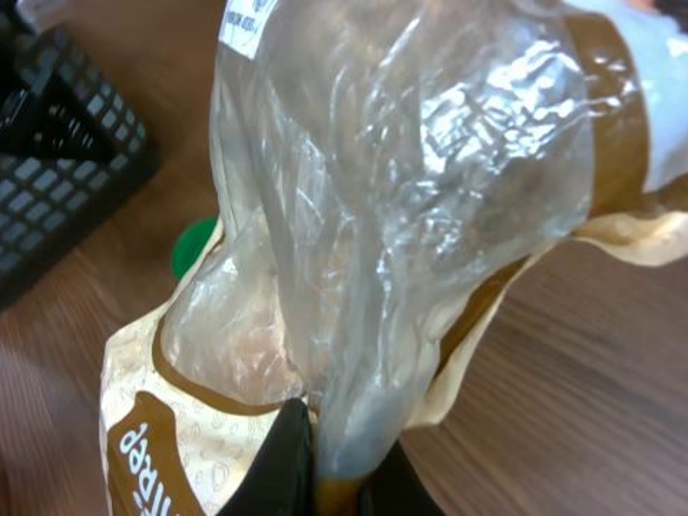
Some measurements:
**How far off is point x=532, y=330 from whoever took this picture (centimetres)? Format: JSON**
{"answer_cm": 35.7}

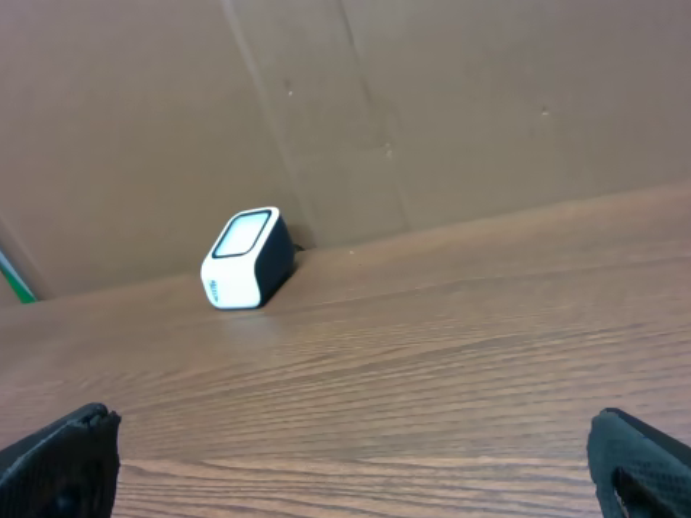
**How far off is point x=677, y=334 from whoever took this picture (centimetres)? Format: JSON**
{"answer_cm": 32.8}

